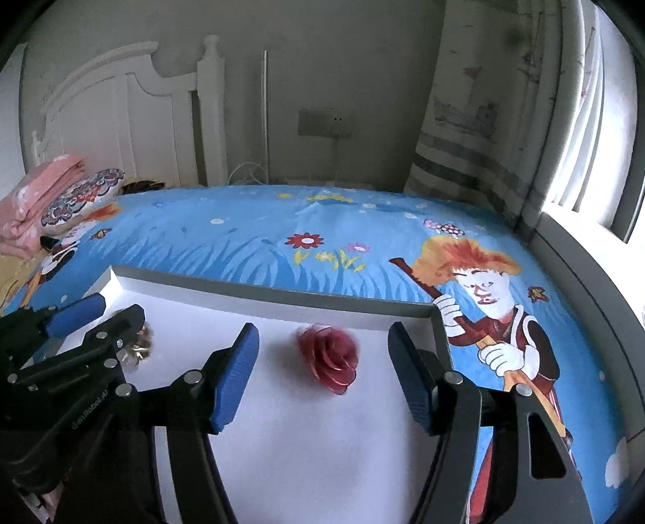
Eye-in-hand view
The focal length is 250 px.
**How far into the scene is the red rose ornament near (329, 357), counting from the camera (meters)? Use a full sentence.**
The distance from the camera to the red rose ornament near (329, 357) is 0.142 meters.

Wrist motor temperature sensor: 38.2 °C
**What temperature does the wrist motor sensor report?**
38.2 °C

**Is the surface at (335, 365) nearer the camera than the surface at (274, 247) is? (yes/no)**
Yes

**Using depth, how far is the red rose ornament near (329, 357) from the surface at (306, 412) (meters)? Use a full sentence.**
The surface at (306, 412) lies at a distance from the red rose ornament near (329, 357) of about 0.038 meters.

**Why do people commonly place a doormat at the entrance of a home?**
A doormat allows people to wipe dirt and moisture from their shoes before they enter.

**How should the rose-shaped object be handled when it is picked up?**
It should be grasped gently so that its petals are not crushed or bent.

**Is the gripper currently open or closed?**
The gripper is open.

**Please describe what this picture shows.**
The picture shows black gripper fingers with blue pads above a white, grey-rimmed tray holding a red rose-shaped object, set on a bed with a blue cartoon-patterned cover beside a curtained window.

